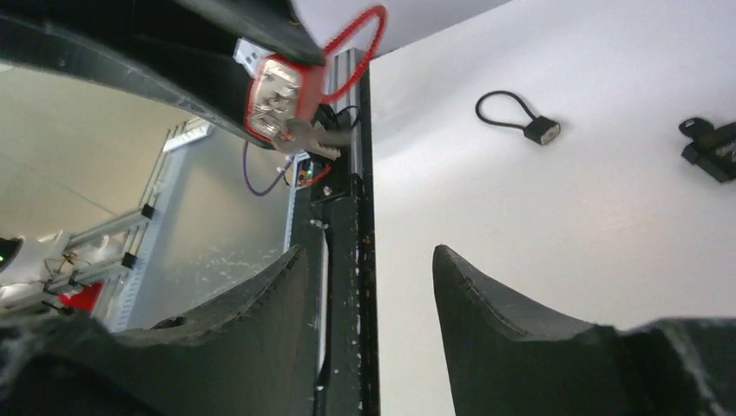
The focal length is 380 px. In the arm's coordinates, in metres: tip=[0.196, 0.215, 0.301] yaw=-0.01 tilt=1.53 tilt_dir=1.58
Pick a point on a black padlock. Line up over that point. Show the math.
Black padlock: pixel (707, 147)
Spot straight below the gripper: (493, 389)
Offset right in the picture ≈ 0.255 m
Offset up in the picture ≈ 0.197 m
Picture right, in the arm's axes = (cos(yaw), sin(yaw)) = (cos(-0.01), sin(-0.01)) = (1.000, -0.010)
Picture up, in the arm's axes = (-sin(yaw), cos(yaw)) = (0.010, 1.000)
Move = offset right · picture right + offset up · picture up = 0.255 · (1.000, -0.010) + 0.197 · (0.010, 1.000) = (0.257, 0.194) m
New position = tip + move = (0.196, 0.215) + (0.257, 0.194) = (0.453, 0.409) m
Distance to move = √(0.257² + 0.194²) = 0.322 m
Already lined up (within 0.02 m)? 0.322 ≥ 0.02, so no
